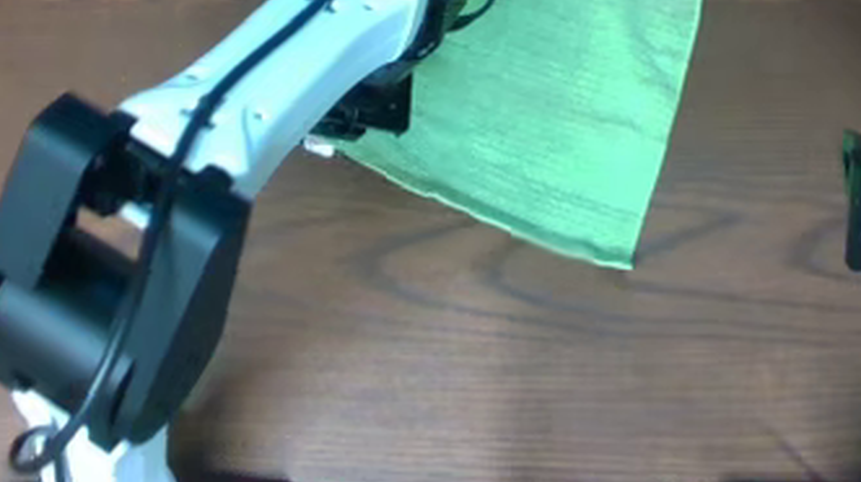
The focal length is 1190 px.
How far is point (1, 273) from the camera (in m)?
0.483
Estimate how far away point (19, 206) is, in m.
0.471
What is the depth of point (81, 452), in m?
0.550
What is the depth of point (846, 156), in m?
0.618
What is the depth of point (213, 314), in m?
0.495
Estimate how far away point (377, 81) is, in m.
0.706
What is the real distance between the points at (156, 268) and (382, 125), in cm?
32.7
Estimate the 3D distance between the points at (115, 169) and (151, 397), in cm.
9.4
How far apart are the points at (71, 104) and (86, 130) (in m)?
0.015
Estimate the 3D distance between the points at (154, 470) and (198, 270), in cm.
24.7
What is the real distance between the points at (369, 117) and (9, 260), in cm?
32.3
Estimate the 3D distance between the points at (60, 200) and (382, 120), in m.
0.329
